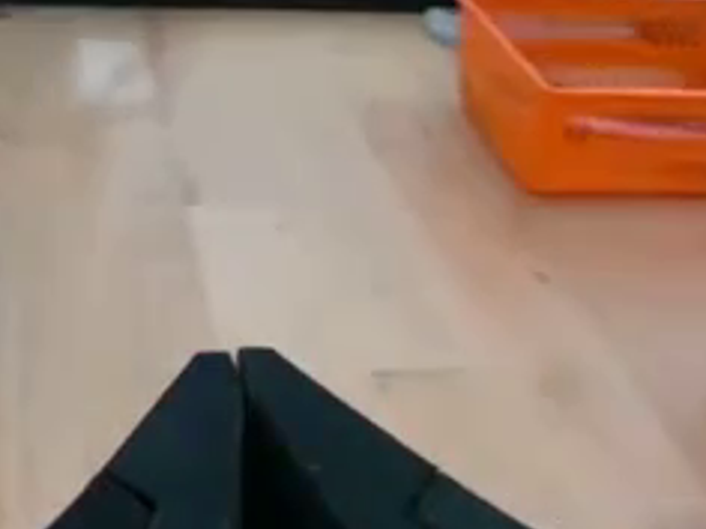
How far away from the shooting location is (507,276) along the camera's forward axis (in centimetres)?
39.7

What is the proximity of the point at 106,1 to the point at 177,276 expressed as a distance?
0.839 feet

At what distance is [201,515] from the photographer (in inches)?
2.66

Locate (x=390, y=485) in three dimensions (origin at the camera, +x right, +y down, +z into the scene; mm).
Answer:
(2, 16, 75)

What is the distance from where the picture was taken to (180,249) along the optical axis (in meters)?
0.369

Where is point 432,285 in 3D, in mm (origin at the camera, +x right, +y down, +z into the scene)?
(27, 8, 382)

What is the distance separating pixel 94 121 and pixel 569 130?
0.207 m

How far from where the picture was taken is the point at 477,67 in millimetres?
477

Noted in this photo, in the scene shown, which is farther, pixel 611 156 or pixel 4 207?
pixel 611 156

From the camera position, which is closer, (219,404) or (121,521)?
(121,521)

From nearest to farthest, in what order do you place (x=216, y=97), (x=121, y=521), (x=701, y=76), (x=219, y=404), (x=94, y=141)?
(x=121, y=521), (x=219, y=404), (x=94, y=141), (x=216, y=97), (x=701, y=76)

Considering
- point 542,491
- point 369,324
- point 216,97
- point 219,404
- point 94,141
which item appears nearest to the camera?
point 219,404

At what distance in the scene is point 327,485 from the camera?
7.5cm

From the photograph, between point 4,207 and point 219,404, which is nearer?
point 219,404

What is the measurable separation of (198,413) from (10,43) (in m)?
0.453

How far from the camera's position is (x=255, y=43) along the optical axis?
534 millimetres

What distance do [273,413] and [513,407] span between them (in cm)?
25.6

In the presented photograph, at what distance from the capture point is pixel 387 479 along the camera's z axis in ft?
0.249

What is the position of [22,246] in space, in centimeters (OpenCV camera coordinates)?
(-12.5, -0.7, 35.1)

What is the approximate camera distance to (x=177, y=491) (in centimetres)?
7.1

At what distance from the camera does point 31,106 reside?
1.437 feet

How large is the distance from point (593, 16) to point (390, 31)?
11.4cm

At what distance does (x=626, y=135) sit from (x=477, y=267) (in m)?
0.093
